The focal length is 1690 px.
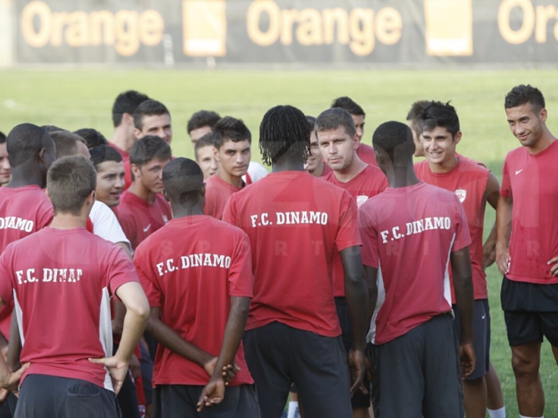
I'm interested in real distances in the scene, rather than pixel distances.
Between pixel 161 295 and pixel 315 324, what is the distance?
2.92 ft

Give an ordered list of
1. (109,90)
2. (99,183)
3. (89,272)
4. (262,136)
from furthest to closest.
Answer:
(109,90)
(99,183)
(262,136)
(89,272)

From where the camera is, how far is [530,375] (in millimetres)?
11186

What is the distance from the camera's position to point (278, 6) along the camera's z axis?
184ft

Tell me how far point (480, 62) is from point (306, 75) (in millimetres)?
9463

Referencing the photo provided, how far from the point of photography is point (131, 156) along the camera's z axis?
1149 cm

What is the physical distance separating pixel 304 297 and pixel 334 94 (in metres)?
41.5

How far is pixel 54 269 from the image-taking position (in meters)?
7.45

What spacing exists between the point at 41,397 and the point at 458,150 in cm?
2666

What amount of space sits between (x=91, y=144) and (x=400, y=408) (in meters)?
4.93

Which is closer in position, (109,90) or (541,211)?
(541,211)

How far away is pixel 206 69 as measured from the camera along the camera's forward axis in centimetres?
6070

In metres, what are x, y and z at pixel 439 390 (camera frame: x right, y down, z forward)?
(0.84, 0.94, 8.82)

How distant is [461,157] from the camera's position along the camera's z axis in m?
11.5

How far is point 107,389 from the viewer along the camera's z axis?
7.65 m

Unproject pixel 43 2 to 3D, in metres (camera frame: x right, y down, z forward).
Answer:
(-8.25, -7.23, 59.42)

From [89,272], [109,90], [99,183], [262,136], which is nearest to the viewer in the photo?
[89,272]

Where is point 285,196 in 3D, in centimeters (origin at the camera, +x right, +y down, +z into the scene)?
(3, -6, 843)

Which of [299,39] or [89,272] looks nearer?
[89,272]

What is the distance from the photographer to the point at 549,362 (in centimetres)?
1455

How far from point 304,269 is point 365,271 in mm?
415

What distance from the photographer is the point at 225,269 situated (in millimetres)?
7892

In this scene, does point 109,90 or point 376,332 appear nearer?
point 376,332
